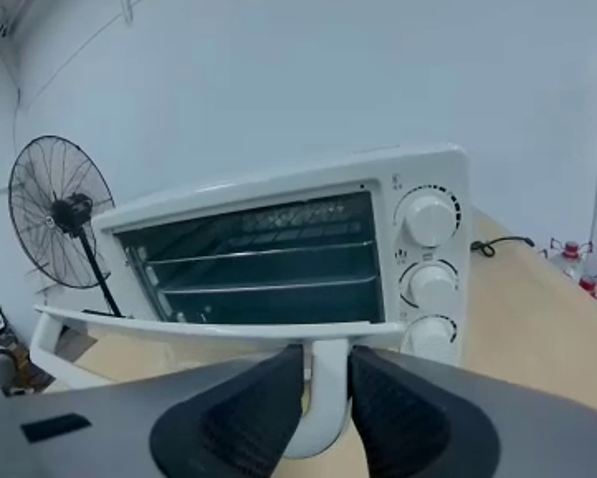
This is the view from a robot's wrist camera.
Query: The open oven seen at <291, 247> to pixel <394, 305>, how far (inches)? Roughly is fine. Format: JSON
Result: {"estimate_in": 5}
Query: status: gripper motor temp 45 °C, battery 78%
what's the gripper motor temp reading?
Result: 45 °C
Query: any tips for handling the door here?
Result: Keep a firm grip on the handle and swing the door slowly along its hinge arc so it doesn't get forced.
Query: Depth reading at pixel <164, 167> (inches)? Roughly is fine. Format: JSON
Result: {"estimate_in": 48}
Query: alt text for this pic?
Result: Gripper holding a toaster oven's open door
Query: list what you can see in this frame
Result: A white toaster oven, a black fan, a black gripper, a light wooden tabletop, a cable and some red-topped items at the right edge.
